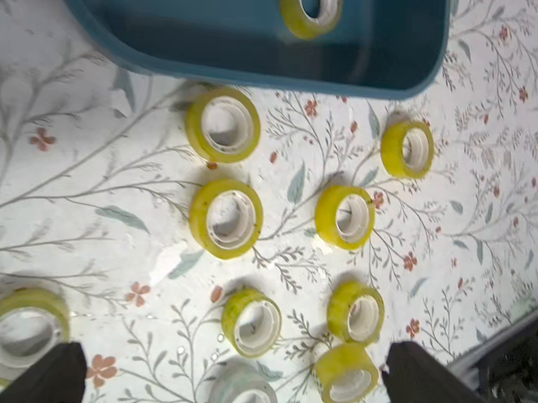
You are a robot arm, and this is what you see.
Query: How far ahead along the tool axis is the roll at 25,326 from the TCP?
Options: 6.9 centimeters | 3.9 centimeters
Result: 6.9 centimeters
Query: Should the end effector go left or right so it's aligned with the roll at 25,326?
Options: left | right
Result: left
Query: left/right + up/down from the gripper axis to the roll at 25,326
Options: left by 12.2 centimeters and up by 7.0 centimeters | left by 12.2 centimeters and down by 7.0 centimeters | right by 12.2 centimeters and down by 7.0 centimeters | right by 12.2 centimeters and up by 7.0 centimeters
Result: left by 12.2 centimeters and down by 7.0 centimeters
